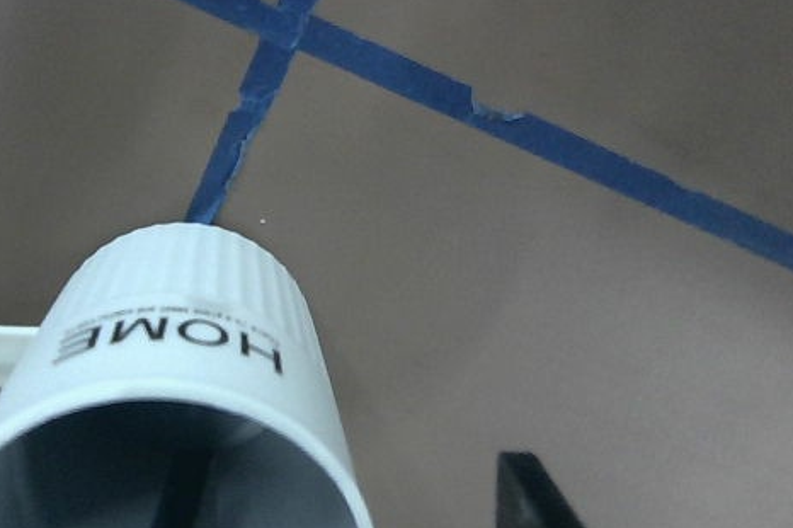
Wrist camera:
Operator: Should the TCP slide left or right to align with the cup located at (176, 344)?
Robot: Confirmed: left.
